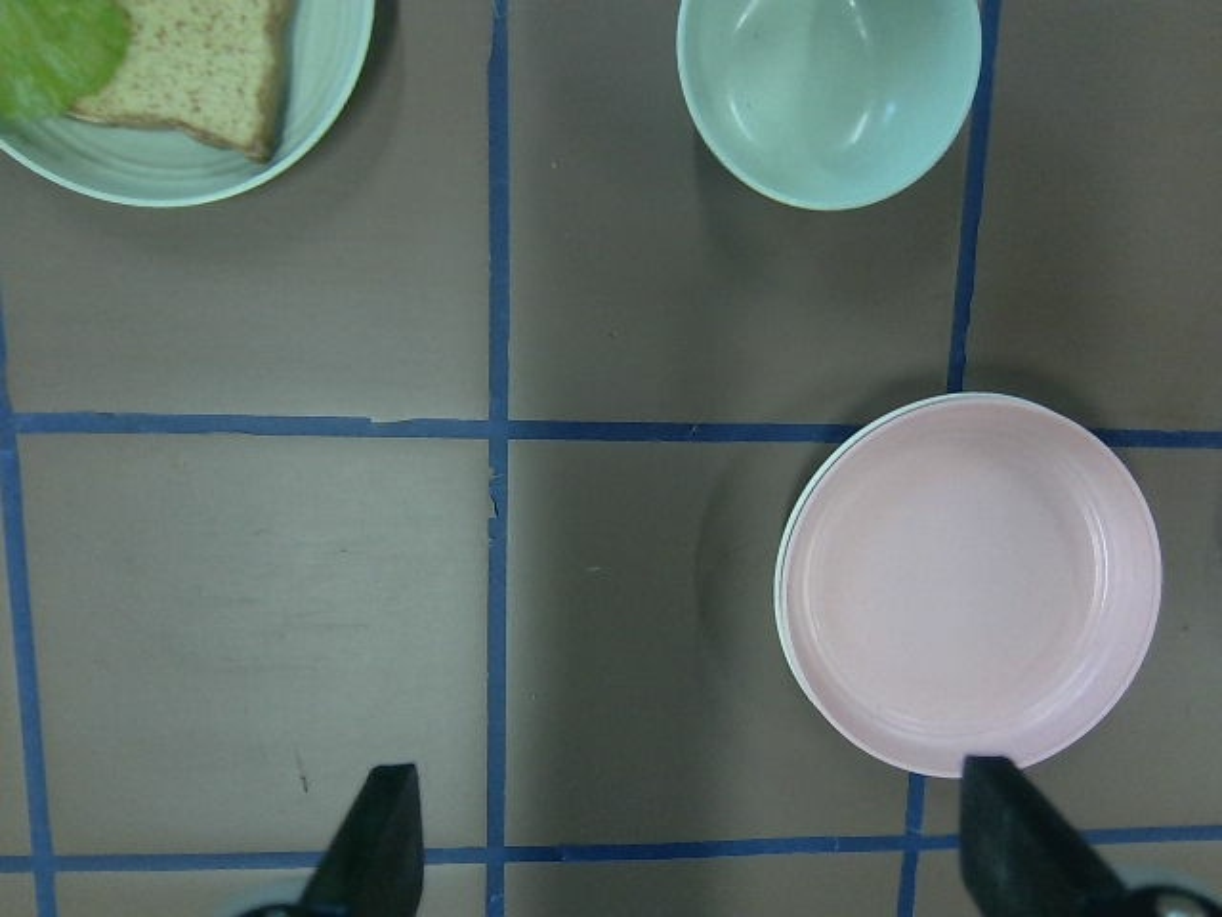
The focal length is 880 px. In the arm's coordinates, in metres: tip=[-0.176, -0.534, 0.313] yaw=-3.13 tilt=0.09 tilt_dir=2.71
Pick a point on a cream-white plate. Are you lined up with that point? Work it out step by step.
Cream-white plate: at (107, 163)
Spot straight below the gripper: (589, 483)
Error right in the image ≈ -0.225 m
Error up in the image ≈ 0.162 m
Image right, in the arm's axes = (cos(yaw), sin(yaw)) = (cos(-3.13), sin(-3.13)) = (-1.000, -0.012)
Image up, in the arm's axes = (-sin(yaw), cos(yaw)) = (0.012, -1.000)
Move = error right · image right + error up · image up = -0.225 · (-1.000, -0.012) + 0.162 · (0.012, -1.000) = (0.227, -0.159) m
New position = tip + move = (-0.176, -0.534) + (0.227, -0.159) = (0.051, -0.693) m
Length of the move = √(0.227² + (-0.159)²) = 0.277 m
Lined up (within 0.02 m)? 0.277 ≥ 0.02, so no
